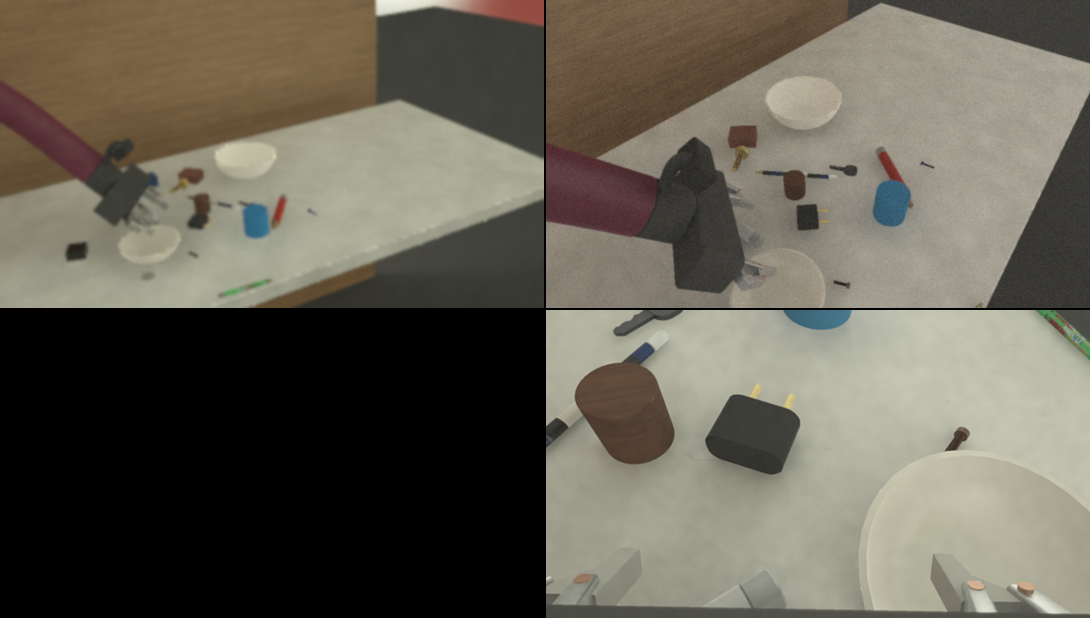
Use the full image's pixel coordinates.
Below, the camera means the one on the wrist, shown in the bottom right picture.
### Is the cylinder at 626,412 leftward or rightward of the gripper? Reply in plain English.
Measured against the claw, the cylinder at 626,412 lies left.

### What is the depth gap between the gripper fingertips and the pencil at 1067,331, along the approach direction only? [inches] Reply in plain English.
Measured along the approach axis, the fingertips are short of the pencil at 1067,331 by 6.2 in.

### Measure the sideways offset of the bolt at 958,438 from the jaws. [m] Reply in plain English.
The arm's lateral step to align the jaws with the bolt at 958,438 is 0.088 m right.

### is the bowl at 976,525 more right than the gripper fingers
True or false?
true

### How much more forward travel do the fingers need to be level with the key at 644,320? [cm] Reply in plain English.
The forward distance from the fingertips along the approach axis to the key at 644,320 is 12.2 cm.

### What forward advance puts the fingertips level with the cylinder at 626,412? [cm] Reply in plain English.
Along where the gripper points, the separation between its tips and the cylinder at 626,412 is 3.2 cm.

